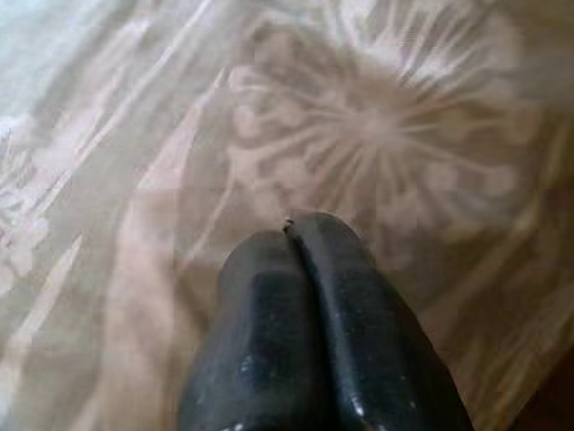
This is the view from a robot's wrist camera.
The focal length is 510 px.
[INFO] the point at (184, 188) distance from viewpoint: 0.13 meters.
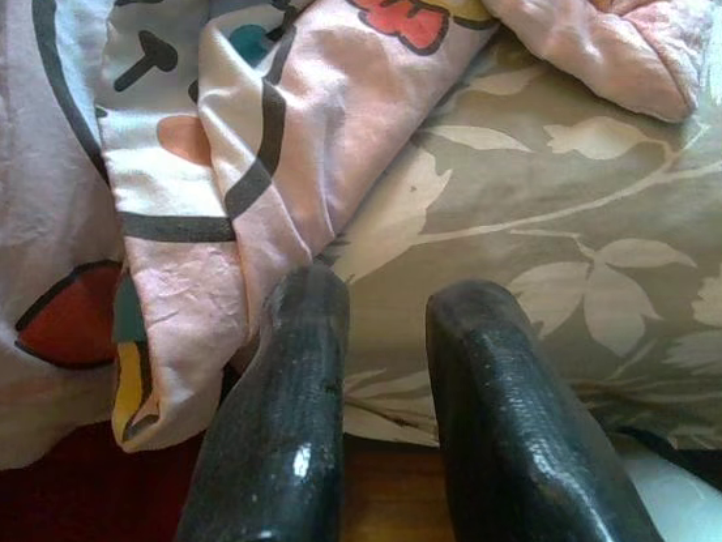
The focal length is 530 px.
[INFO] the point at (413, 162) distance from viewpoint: 0.25 meters.
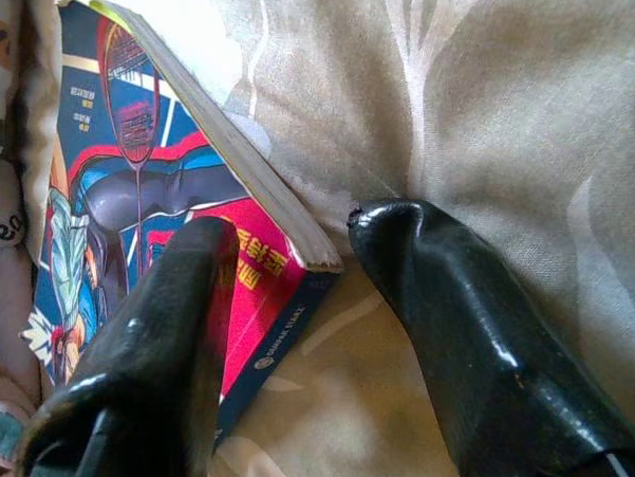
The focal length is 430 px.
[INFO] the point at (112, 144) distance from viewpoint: 0.16 meters.
